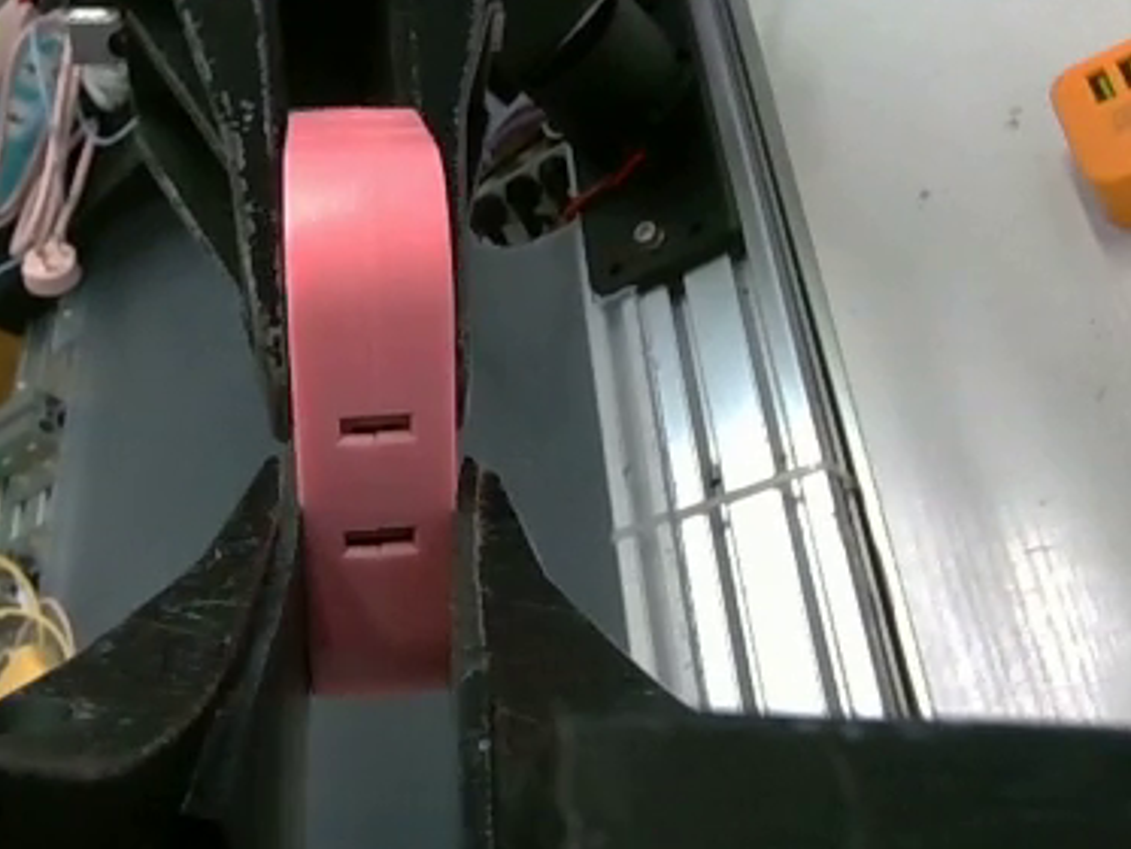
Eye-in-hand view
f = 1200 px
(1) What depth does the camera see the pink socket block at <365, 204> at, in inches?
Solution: Estimated at 4.8 in.
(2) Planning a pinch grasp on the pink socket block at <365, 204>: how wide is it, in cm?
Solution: Around 1.7 cm, I'd say.
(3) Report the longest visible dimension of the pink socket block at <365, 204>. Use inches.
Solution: It's 2.6 in long.
